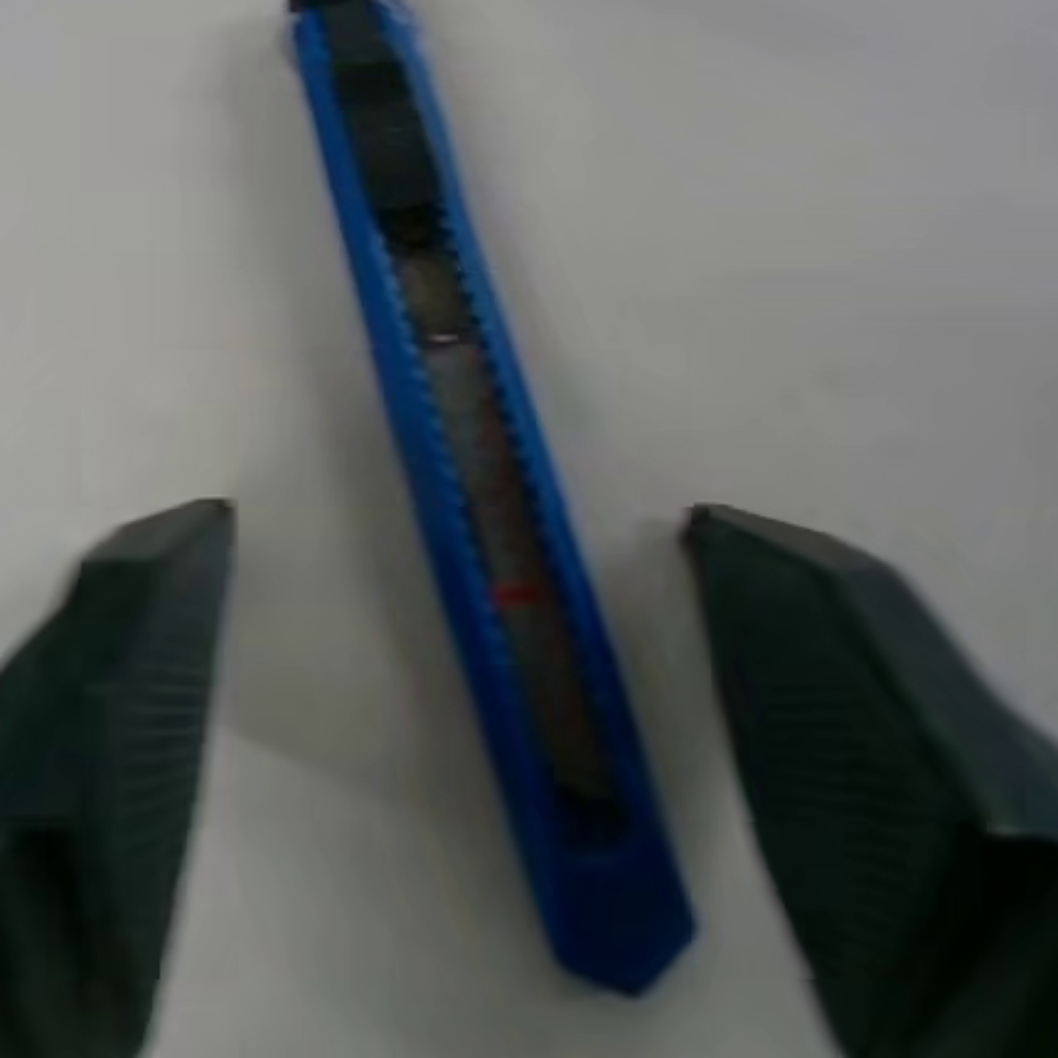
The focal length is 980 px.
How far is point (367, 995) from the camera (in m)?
0.09
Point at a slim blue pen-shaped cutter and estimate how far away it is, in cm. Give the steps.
Position in the image: (520, 601)
Opposite edges: (415, 495), (547, 454)
Size in pixels = √((547 - 415)² + (495 - 454)²) = 138 px
True size ≈ 1.5 cm
Distance from the camera = focal length × true size / size in pixels = 980 × 1.5 / 138 = 10.7 cm
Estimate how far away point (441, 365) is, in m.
0.11
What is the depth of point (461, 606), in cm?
10.1
